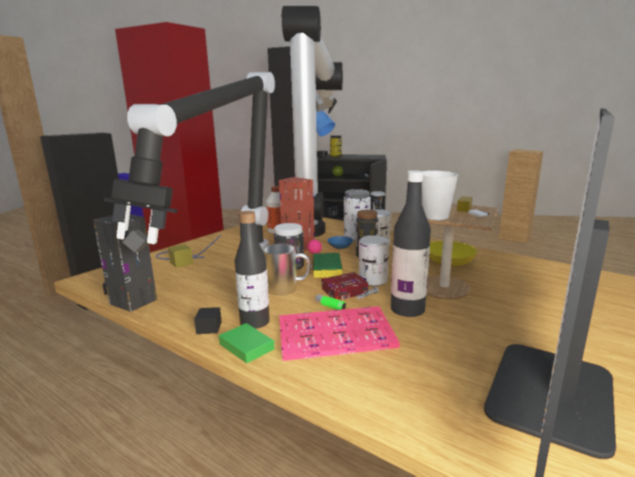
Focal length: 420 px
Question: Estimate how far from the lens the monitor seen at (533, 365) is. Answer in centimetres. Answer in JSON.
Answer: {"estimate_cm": 67.6}

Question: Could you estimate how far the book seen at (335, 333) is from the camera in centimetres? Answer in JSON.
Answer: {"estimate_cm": 79.7}

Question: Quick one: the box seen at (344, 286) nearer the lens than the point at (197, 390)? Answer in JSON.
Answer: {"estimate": true}

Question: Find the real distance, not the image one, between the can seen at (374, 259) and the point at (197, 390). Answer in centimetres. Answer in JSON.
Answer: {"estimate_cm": 104.8}

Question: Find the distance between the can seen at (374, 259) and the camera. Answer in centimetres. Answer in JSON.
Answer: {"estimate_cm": 99.2}

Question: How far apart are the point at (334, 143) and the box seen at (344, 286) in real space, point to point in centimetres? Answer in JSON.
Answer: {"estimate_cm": 199.4}

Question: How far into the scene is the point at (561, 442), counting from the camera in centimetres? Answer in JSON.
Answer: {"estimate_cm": 52.2}

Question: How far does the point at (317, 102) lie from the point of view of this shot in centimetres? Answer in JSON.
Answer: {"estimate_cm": 159.3}

